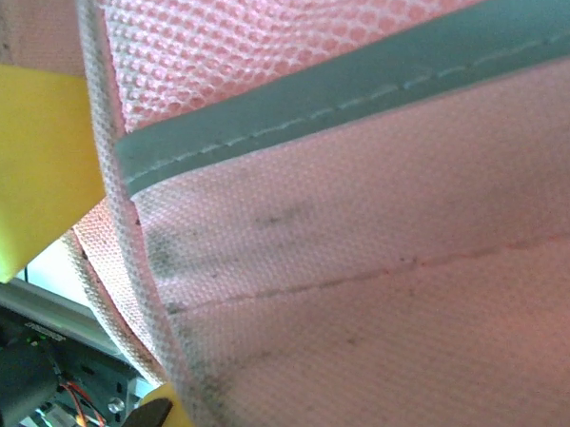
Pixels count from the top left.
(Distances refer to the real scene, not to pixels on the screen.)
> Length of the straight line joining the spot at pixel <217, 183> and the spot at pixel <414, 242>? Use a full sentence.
A string stretched from the spot at pixel <217, 183> to the spot at pixel <414, 242> would measure 0.041 m.
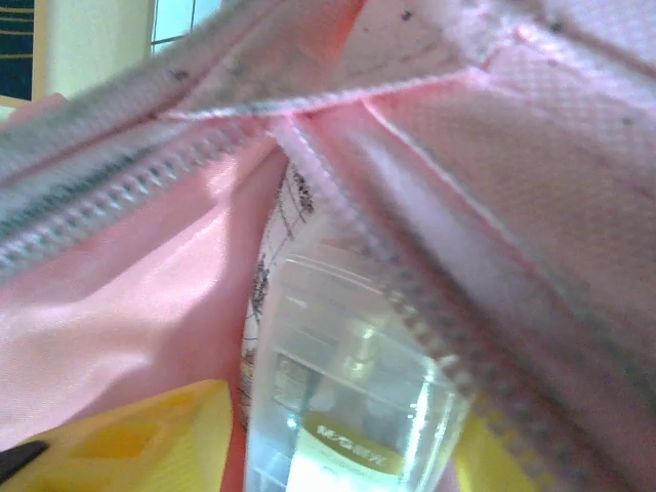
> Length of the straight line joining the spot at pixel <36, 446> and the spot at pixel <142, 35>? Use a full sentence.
A string stretched from the spot at pixel <36, 446> to the spot at pixel <142, 35> would measure 0.606 m.
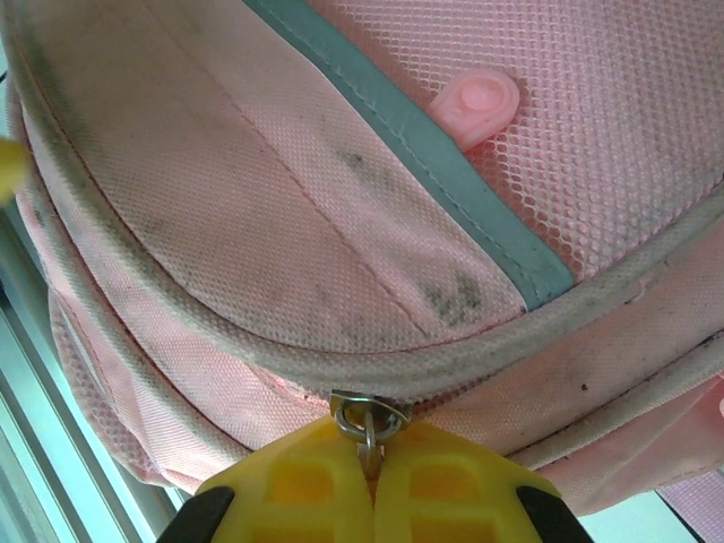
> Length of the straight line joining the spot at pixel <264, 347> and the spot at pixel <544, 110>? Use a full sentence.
A string stretched from the spot at pixel <264, 347> to the spot at pixel <544, 110> would measure 0.068 m.
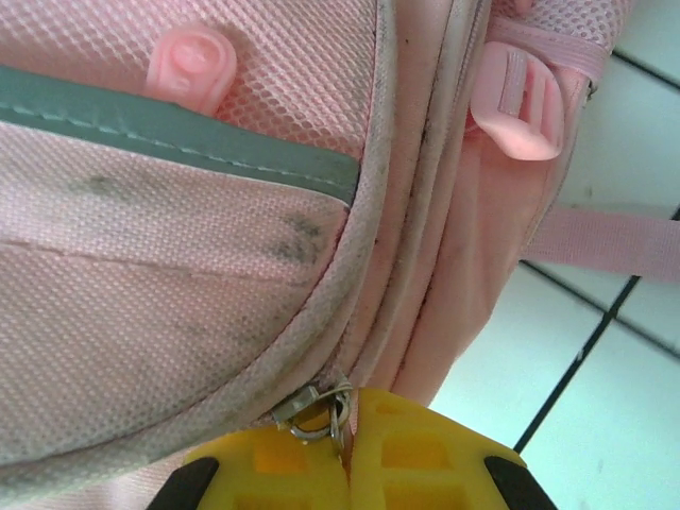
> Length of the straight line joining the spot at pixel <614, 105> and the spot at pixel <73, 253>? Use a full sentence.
A string stretched from the spot at pixel <614, 105> to the spot at pixel <73, 253> would measure 0.216 m.
